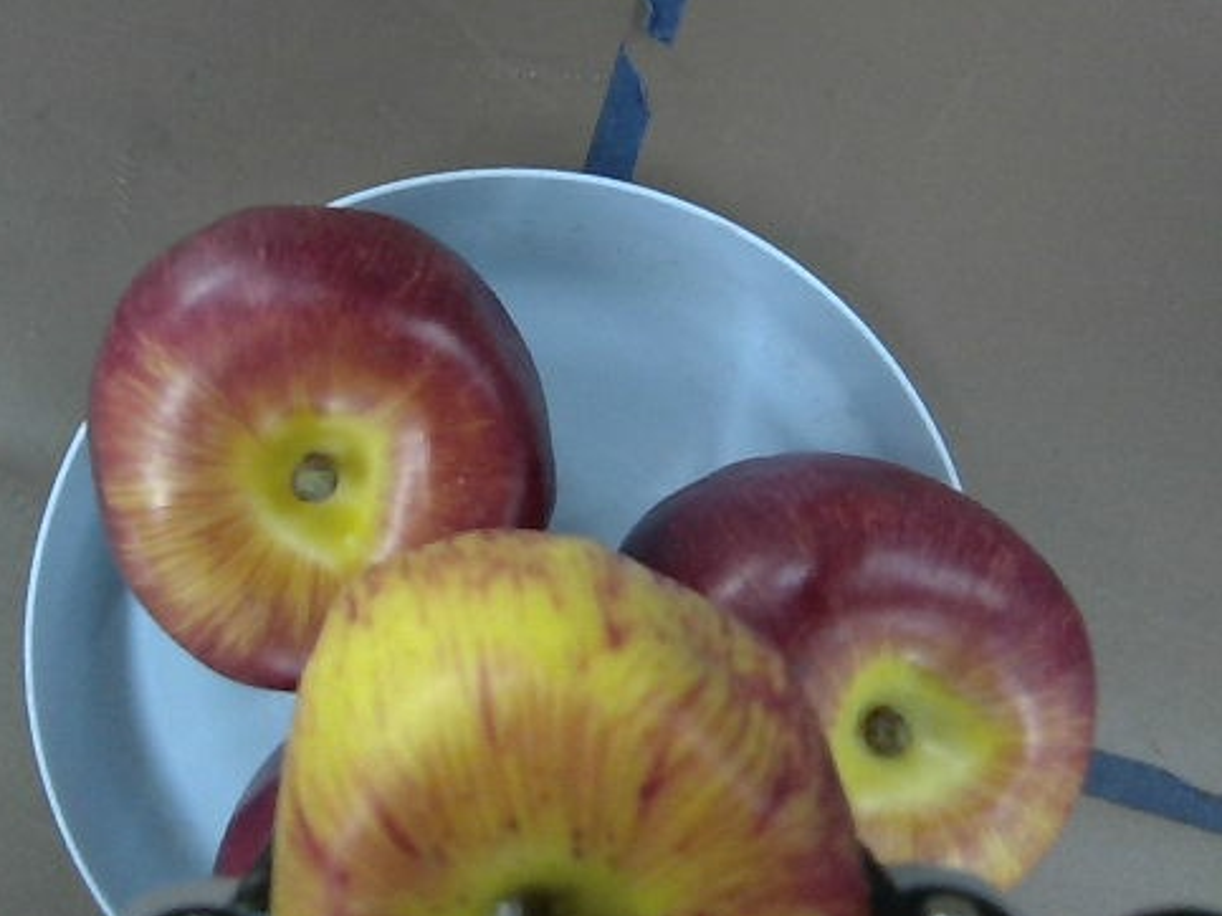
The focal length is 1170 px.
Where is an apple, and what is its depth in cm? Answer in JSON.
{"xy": [317, 401], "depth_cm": 16.9}
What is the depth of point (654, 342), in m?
0.237
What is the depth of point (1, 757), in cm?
24.0
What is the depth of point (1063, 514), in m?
0.244
